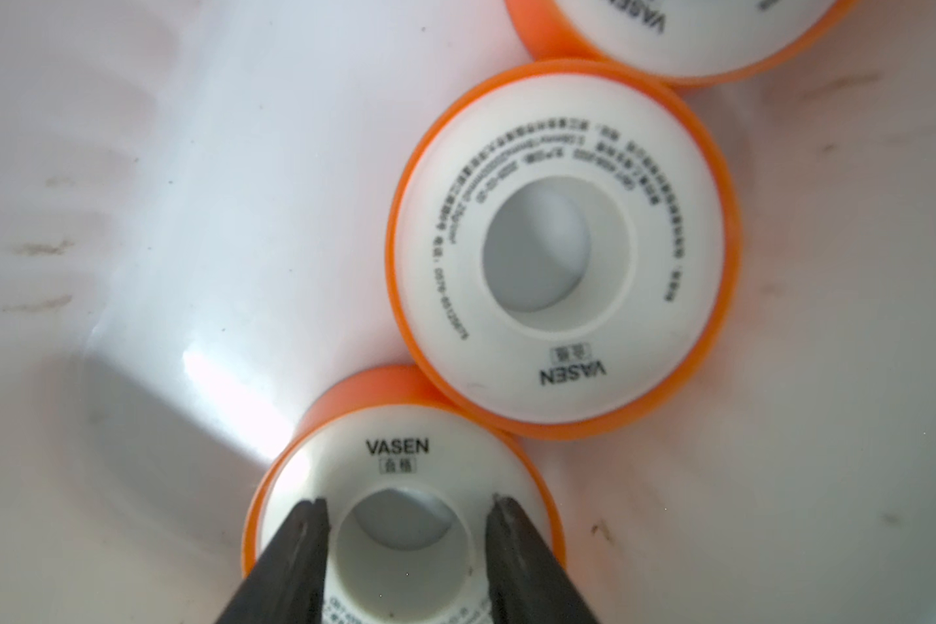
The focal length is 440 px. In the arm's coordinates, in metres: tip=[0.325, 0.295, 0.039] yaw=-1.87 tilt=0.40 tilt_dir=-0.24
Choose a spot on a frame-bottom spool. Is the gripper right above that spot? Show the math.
Frame-bottom spool: pixel (402, 423)
Spot straight below the gripper: (410, 459)
Error right in the picture ≈ -0.002 m
Error up in the picture ≈ 0.019 m
Picture right, in the arm's axes = (cos(yaw), sin(yaw)) = (cos(-1.87), sin(-1.87)) = (-0.295, -0.956)
Picture up, in the arm's axes = (-sin(yaw), cos(yaw)) = (0.956, -0.295)
Move = error right × picture right + error up × picture up = -0.002 × (-0.295, -0.956) + 0.019 × (0.956, -0.295) = (0.019, -0.004) m
New position = tip + move = (0.325, 0.295) + (0.019, -0.004) = (0.344, 0.291) m
Distance to move = √(0.019² + (-0.004)²) = 0.019 m
Lined up (within 0.02 m)? 0.019 < 0.02, so yes
